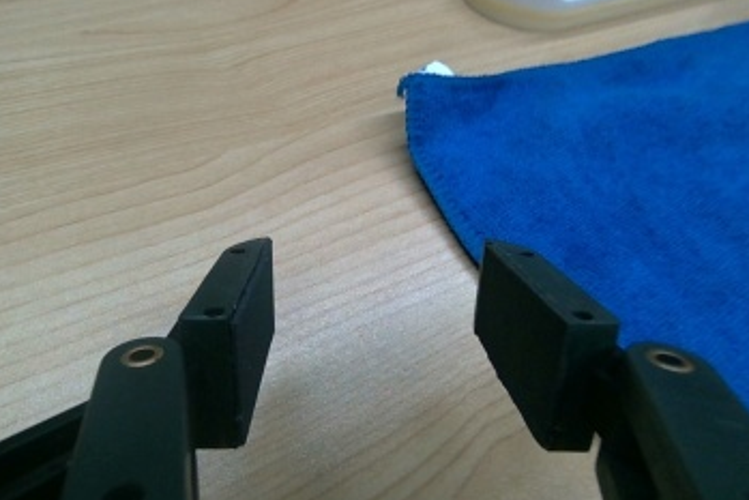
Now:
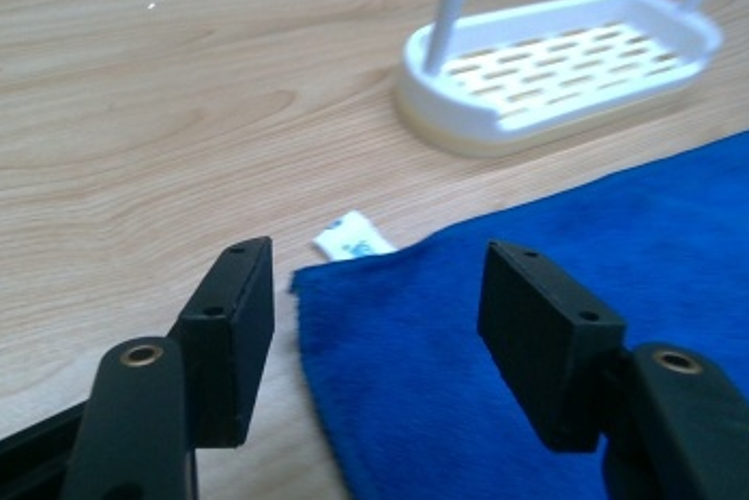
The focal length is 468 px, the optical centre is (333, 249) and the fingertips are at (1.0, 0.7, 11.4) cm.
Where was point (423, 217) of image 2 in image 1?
[495, 70]
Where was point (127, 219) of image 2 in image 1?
[246, 67]
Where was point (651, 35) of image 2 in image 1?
out of view
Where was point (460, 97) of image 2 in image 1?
out of view
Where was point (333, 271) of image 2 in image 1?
[432, 82]
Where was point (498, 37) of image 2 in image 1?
out of view
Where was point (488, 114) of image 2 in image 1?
out of view
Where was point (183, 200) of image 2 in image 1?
[290, 55]
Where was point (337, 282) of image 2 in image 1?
[435, 89]
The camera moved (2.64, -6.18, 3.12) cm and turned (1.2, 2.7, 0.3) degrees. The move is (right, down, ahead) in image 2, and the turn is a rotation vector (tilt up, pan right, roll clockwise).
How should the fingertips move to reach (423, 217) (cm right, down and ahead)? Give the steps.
Match in image 1: (495, 70)
Lens distortion: small
Corrected for the turn = (495, 70) rotated by (-1.2, -2.7, -0.3) degrees = (469, 83)
Shift in y = 83 - 217 = -134 px
Pixels from centre = 83 - 249 = -166 px
Depth = (focal length * move down - pixels from centre * move ahead) / shift = (468 * (-6.18) - (-166) * 3.12) / (-134) = (-2892.24 - (-517.92)) / (-134) = -2374.32 / (-134) = 17.7 cm
Right of the camera = (x - centre x) * depth / focal length = (423 - 333) * 17.7 / 468 = 3.4 cm
Down from the camera = (y - centre y) * depth / focal length = (217 - 249) * 17.7 / 468 = -1.2 cm
From the fingertips = (right, down, depth) - fingertips = (3.4, -1.2, 17.7) - (1.0, 0.7, 11.4) = (2.4, -1.9, 6.3) cm
Would the fingertips close on that exact spot? no
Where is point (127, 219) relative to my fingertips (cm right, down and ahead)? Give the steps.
Match in image 1: (246, 67)
Lens distortion: small
Corrected for the turn = (246, 67) rotated by (-1.2, -2.7, -0.3) degrees = (223, 77)
Shift in y = 77 - 219 = -142 px
Pixels from centre = 77 - 249 = -172 px
Depth = (focal length * move down - pixels from centre * move ahead) / shift = (468 * (-6.18) - (-172) * 3.12) / (-142) = (-2892.24 - (-536.64)) / (-142) = -2355.6 / (-142) = 16.6 cm
Right of the camera = (x - centre x) * depth / focal length = (127 - 333) * 16.6 / 468 = -7.3 cm
Down from the camera = (y - centre y) * depth / focal length = (219 - 249) * 16.6 / 468 = -1.1 cm
From the fingertips = (right, down, depth) - fingertips = (-7.3, -1.1, 16.6) - (1.0, 0.7, 11.4) = (-8.3, -1.8, 5.2) cm
Would the fingertips close on that exact spot? no
